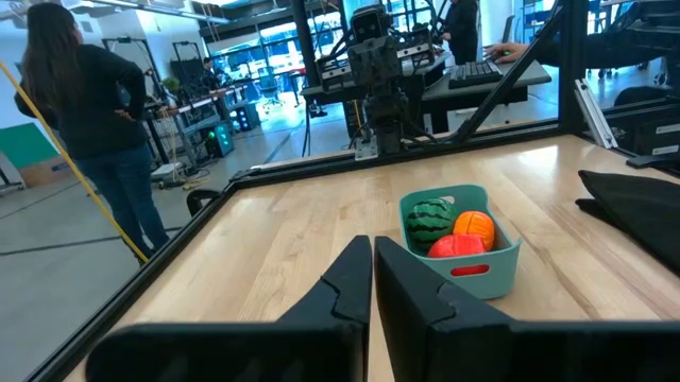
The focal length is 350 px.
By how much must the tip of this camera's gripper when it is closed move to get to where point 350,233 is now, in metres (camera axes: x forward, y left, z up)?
(0.386, 0.000, -0.038)

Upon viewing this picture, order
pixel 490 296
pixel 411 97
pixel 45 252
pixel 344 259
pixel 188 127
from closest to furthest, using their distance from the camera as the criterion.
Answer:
pixel 344 259 → pixel 490 296 → pixel 411 97 → pixel 45 252 → pixel 188 127

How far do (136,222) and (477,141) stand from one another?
7.005ft

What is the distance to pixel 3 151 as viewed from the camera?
453.7 centimetres

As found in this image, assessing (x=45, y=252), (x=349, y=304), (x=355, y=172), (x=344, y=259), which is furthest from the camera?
(x=45, y=252)

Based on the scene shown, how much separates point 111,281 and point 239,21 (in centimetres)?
375.3

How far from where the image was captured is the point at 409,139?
2.523 ft

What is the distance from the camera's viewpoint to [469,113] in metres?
1.090

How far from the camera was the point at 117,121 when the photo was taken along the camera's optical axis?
6.118 feet

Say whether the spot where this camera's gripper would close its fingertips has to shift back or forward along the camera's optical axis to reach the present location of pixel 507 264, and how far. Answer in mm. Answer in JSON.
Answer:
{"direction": "forward", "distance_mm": 186}

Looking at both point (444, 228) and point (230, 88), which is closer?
point (444, 228)

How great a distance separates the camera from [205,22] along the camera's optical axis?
4.725 m

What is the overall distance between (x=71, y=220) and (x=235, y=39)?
3038 mm

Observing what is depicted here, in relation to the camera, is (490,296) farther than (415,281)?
Yes

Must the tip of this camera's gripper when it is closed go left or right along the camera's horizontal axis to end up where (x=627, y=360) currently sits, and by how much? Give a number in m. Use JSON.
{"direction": "right", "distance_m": 0.021}

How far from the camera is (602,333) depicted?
36mm

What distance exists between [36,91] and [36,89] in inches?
0.42

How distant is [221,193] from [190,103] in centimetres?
417.7

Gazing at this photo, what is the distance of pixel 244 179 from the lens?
801mm

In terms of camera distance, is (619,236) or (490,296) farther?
(619,236)

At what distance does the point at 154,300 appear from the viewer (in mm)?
434

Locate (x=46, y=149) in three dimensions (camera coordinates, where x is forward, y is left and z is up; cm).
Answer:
(475.6, 414.6, 63.3)

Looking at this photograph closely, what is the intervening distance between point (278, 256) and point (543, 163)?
0.463 m

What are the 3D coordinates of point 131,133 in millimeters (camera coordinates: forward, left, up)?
(1926, 1194, 345)

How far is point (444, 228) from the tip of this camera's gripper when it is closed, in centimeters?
28.3

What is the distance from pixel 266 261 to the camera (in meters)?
0.472

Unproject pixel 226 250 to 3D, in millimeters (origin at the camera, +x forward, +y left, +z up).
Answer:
(523, 176, -86)
